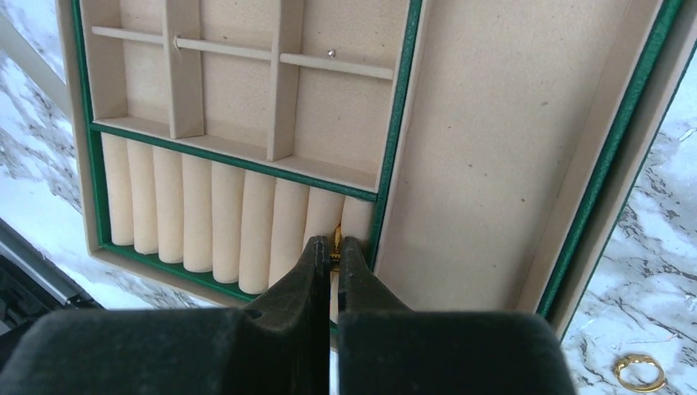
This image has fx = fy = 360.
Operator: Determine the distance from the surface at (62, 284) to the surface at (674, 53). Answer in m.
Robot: Approximately 0.431 m.
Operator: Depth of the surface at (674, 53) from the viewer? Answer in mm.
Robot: Approximately 91 mm.
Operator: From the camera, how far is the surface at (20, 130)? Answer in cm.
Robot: Approximately 27.5 cm.
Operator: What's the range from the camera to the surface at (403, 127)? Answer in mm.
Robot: Approximately 122 mm.
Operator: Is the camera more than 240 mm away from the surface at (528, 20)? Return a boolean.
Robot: False
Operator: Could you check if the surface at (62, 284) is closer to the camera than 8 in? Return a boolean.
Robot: False
